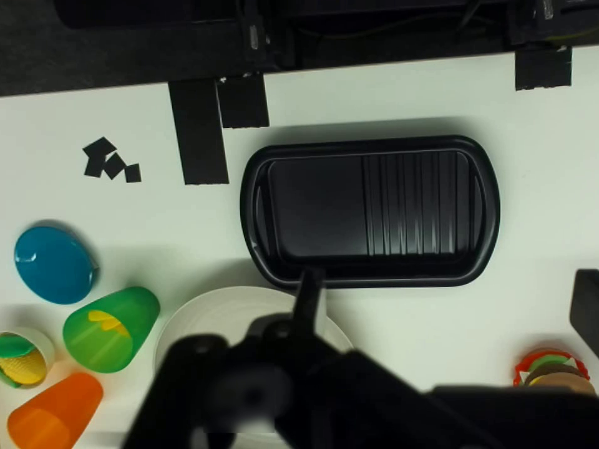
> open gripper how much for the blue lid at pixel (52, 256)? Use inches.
Probably around 3.9 inches.
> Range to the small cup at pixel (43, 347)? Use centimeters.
I'd estimate 54.3 centimeters.
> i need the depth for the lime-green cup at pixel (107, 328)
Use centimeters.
Depth: 47.2 centimeters.
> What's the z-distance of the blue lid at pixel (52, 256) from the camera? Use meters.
The camera is 0.532 meters from the blue lid at pixel (52, 256).
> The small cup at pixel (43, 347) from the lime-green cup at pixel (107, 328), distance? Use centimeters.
About 14.0 centimeters.
